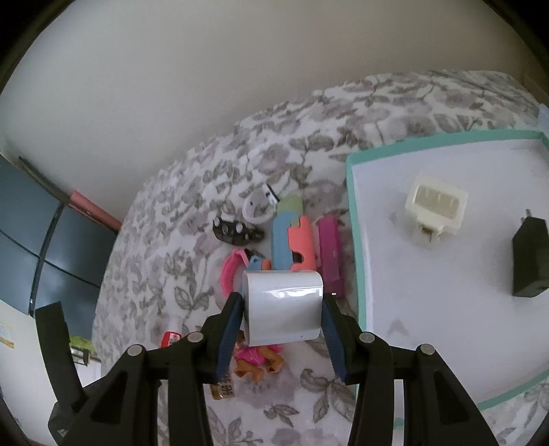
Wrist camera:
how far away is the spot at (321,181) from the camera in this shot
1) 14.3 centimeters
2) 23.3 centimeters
2
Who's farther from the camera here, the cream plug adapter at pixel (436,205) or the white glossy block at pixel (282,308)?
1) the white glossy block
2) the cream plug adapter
2
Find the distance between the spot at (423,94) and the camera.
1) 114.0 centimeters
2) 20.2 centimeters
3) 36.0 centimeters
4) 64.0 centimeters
2
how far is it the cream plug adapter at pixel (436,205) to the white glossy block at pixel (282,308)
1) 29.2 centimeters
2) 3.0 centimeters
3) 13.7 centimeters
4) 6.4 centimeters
3
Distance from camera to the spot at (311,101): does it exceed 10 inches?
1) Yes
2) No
1
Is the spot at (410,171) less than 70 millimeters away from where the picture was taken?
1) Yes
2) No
2
